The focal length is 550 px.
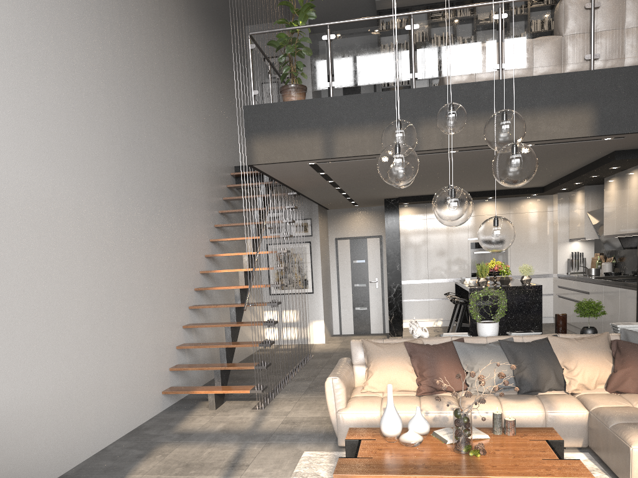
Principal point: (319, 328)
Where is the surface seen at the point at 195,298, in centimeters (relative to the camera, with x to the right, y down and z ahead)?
(-165, -39, 728)

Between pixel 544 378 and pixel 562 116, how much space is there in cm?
253

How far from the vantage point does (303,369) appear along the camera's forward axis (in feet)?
26.8

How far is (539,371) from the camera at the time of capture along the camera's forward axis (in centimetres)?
470

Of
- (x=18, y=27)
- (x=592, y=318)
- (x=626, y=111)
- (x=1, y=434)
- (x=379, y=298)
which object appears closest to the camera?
(x=1, y=434)

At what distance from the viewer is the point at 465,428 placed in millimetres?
3417

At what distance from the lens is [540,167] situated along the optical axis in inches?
277

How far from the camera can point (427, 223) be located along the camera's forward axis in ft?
33.1

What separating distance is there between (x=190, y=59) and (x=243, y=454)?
5544 mm

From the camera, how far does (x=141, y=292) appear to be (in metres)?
5.82

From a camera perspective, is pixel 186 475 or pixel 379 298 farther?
pixel 379 298

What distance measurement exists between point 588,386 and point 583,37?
3.29m

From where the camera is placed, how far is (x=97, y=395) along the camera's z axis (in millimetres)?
4954

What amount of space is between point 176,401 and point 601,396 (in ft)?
15.0

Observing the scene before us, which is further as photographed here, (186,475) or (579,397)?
(579,397)

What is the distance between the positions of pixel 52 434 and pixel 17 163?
2084mm

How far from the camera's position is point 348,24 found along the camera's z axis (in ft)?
33.5

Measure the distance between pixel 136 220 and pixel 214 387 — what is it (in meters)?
2.03

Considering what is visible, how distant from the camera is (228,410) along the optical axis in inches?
240

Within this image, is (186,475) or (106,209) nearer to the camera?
(186,475)

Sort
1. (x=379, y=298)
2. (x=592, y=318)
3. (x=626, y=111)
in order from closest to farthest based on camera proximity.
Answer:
(x=626, y=111) < (x=592, y=318) < (x=379, y=298)

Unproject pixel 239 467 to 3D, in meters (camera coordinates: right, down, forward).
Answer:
(-0.64, 1.12, 4.37)

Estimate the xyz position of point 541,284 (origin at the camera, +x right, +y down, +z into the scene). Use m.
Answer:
(4.05, -0.79, 9.91)
